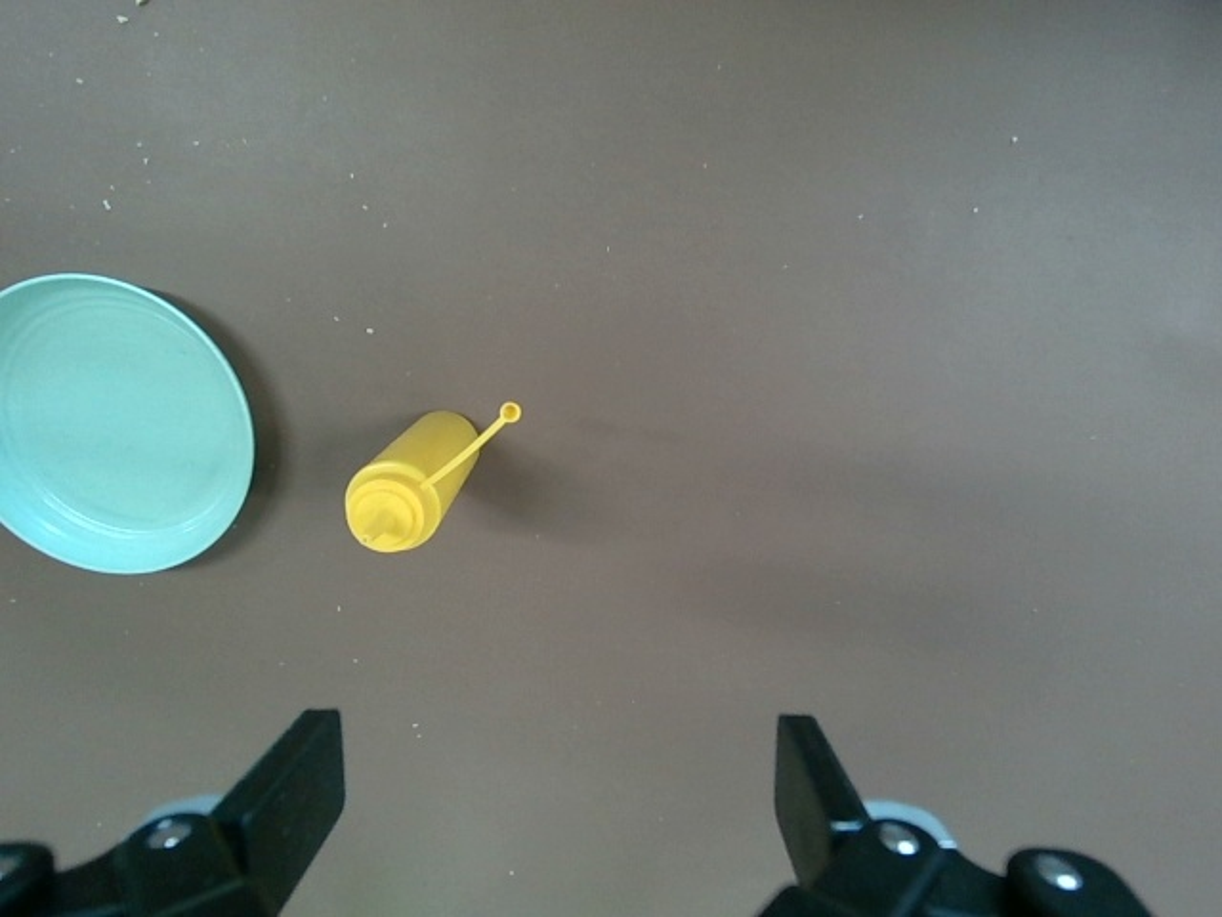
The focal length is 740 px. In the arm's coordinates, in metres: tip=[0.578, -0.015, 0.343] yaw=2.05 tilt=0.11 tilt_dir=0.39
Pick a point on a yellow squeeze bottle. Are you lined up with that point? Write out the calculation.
Yellow squeeze bottle: pixel (396, 501)
Where the gripper would land: (599, 435)
Offset right in the picture ≈ -0.095 m
Offset up in the picture ≈ -0.003 m
Picture right, in the arm's axes = (cos(yaw), sin(yaw)) = (cos(2.05), sin(2.05)) = (-0.461, 0.887)
Picture up, in the arm's axes = (-sin(yaw), cos(yaw)) = (-0.887, -0.461)
Move = offset right × picture right + offset up × picture up = -0.095 × (-0.461, 0.887) + (-0.003) × (-0.887, -0.461) = (0.046, -0.083) m
Target = tip + move = (0.578, -0.015) + (0.046, -0.083) = (0.624, -0.098) m
Distance to move = √(0.046² + (-0.083)²) = 0.095 m
Lined up (within 0.02 m)? 0.095 ≥ 0.02, so no
